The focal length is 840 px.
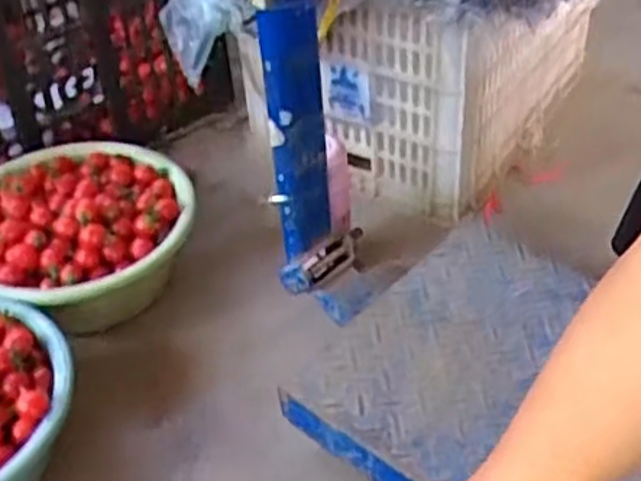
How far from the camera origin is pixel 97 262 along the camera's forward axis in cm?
87.0

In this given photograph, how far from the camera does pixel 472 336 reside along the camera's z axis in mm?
797

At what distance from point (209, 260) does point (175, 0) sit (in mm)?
296

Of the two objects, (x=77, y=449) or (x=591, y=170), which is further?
(x=591, y=170)

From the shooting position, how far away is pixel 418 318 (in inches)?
31.87

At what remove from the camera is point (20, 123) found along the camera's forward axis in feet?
3.414

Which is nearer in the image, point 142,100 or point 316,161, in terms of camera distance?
point 316,161

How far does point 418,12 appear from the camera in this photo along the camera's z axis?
0.887m

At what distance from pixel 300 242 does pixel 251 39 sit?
0.222 meters

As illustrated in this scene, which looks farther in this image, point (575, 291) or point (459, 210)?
point (459, 210)

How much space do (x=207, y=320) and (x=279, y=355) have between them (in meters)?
0.108

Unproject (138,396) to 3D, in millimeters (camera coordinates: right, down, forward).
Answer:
(-185, 159, 867)

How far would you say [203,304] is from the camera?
3.107ft

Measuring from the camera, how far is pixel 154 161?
38.90 inches

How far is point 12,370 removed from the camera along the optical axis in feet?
2.483

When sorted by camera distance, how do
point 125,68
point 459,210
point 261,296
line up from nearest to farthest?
point 261,296, point 459,210, point 125,68

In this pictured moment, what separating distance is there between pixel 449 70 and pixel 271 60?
28.0 cm

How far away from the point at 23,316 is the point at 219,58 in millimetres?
486

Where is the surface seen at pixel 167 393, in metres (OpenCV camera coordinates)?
(-0.157, 0.157, 0.872)

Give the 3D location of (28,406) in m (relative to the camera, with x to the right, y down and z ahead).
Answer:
(-0.247, 0.141, 0.726)

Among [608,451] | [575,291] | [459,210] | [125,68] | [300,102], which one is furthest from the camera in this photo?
[125,68]

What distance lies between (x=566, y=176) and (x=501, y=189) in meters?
0.122

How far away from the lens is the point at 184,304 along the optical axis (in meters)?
0.952
